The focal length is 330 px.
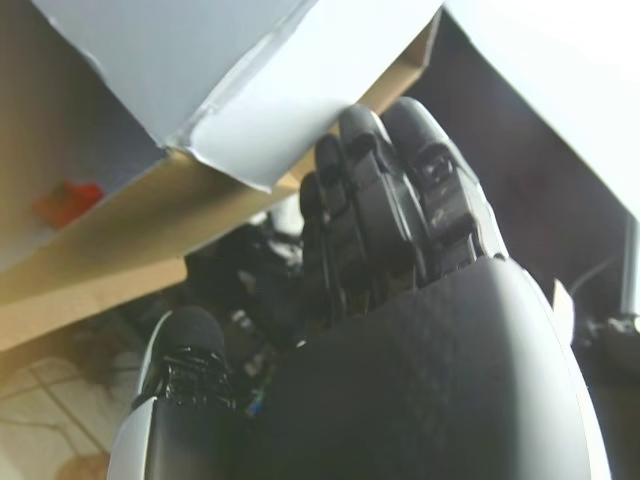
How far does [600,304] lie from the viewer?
414 mm

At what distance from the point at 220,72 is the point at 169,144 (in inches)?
1.18

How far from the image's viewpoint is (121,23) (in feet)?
0.357

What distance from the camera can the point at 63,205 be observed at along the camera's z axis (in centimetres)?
32.3

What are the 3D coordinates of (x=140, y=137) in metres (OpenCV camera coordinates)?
(-0.211, -0.123, 0.342)

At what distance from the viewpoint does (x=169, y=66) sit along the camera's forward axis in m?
0.109

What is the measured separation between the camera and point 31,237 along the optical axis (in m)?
0.341

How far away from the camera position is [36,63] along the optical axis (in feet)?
0.696

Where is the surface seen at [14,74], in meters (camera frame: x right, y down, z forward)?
(-0.215, -0.119, 0.208)

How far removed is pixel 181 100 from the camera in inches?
4.32

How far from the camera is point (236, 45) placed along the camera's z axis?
0.105 meters

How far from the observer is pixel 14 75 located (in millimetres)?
208

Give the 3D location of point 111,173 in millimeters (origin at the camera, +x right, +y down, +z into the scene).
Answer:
(-250, -89, 355)
